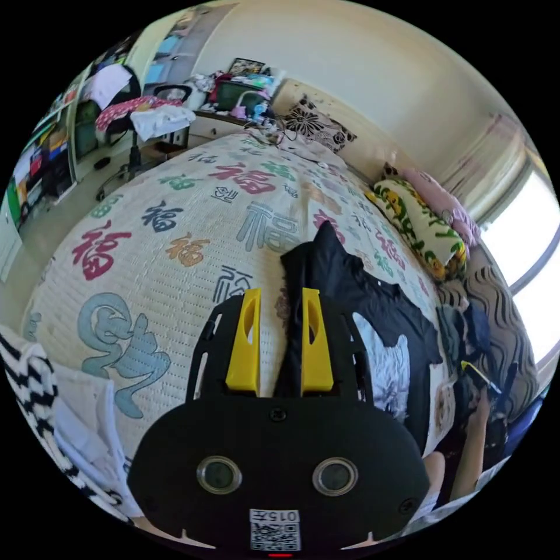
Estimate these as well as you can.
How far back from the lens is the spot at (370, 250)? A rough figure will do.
~63 centimetres
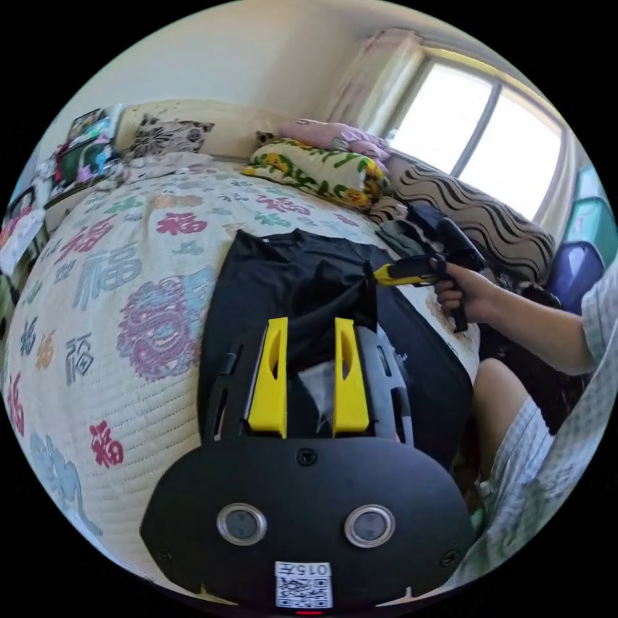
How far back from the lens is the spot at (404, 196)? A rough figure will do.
~107 centimetres
